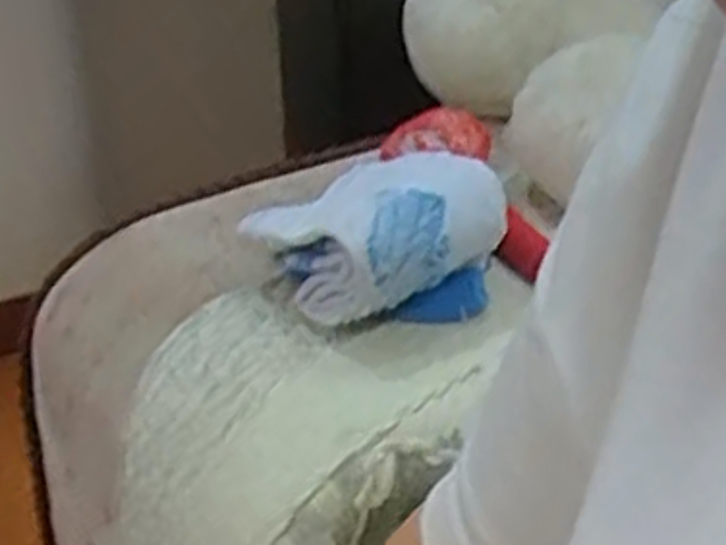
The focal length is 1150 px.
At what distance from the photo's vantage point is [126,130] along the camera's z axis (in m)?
1.274

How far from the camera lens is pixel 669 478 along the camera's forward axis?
0.739ft

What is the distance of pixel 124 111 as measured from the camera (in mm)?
1238

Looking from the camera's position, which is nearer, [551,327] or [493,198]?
[551,327]

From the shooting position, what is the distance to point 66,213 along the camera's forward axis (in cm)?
127.3

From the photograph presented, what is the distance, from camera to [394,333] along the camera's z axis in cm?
56.5

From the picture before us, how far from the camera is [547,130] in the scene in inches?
24.77

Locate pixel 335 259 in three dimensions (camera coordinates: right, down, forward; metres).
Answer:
(-0.013, -0.006, 0.554)

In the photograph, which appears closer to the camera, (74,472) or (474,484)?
(474,484)

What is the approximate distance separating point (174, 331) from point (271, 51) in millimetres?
775

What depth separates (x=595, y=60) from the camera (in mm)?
636

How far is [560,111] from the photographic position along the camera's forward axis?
62.2 cm

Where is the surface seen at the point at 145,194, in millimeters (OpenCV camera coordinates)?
(-255, -92, 1351)

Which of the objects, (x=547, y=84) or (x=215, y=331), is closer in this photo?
(x=215, y=331)

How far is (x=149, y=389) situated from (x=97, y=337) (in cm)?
6.5

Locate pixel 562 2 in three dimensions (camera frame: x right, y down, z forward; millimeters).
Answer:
(135, -182, 771)

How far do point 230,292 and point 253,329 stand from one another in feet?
0.123

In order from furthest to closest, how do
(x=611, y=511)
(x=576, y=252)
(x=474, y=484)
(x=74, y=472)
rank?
1. (x=74, y=472)
2. (x=474, y=484)
3. (x=576, y=252)
4. (x=611, y=511)

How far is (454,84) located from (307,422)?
0.287 meters

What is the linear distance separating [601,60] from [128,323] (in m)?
0.296

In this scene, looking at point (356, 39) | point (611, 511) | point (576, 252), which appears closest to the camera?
point (611, 511)

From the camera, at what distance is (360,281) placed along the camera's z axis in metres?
0.546

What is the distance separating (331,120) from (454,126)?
0.317 metres
